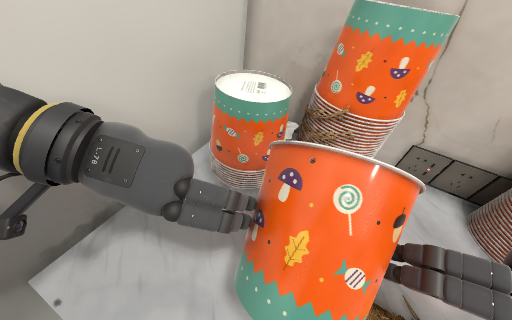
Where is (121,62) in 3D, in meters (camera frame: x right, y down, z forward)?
(-0.198, -0.143, 0.286)

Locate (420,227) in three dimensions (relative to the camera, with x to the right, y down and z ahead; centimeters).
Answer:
(35.2, 14.5, 41.7)

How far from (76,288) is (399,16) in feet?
1.86

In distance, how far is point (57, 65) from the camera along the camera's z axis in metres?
0.23

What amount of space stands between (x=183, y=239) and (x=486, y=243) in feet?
1.93

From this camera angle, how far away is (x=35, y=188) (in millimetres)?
155

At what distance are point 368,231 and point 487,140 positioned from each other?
50.1 cm

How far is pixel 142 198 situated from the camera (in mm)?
147

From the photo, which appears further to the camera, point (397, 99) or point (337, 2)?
point (337, 2)

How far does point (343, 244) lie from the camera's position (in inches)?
5.38

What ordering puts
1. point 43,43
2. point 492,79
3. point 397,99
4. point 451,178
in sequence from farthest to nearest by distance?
point 451,178 → point 492,79 → point 397,99 → point 43,43

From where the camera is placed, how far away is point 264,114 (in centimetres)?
32.3

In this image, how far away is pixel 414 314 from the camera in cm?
29.9

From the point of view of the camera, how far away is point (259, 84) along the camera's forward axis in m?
0.38

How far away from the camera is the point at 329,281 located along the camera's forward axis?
0.14 metres

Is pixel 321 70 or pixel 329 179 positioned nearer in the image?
pixel 329 179

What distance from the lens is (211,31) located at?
416 mm

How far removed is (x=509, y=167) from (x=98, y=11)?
0.79 meters

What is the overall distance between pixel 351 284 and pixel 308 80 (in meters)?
0.49

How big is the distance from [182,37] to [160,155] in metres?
0.31

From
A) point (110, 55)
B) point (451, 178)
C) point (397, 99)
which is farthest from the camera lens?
point (451, 178)

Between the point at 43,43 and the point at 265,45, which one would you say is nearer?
the point at 43,43

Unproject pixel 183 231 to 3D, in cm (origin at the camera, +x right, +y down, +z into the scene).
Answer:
(-13.0, 12.8, 34.8)
